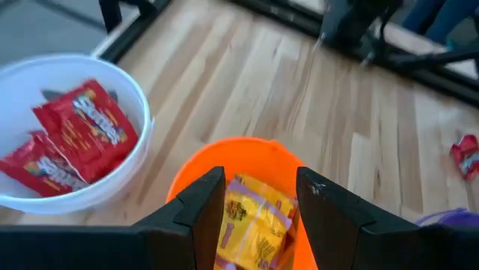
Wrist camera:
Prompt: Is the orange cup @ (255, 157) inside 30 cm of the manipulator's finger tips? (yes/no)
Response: Yes.

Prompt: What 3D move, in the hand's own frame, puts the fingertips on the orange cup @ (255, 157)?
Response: Right 0.5 cm; down 5.2 cm; forward 13.9 cm.

